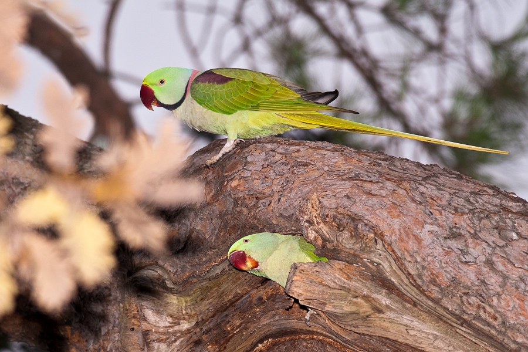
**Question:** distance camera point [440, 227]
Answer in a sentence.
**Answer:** The range from the camera to point [440, 227] is 34.0 inches.

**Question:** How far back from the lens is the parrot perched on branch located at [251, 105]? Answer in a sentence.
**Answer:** The distance from the camera to the parrot perched on branch located at [251, 105] is 40.9 inches.

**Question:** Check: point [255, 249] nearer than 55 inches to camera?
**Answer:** yes

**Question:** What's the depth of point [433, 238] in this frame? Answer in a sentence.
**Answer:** Point [433, 238] appears at a camera distance of 33.7 inches.

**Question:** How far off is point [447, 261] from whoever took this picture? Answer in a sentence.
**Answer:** Along the camera's viewing axis, point [447, 261] is 33.1 inches out.

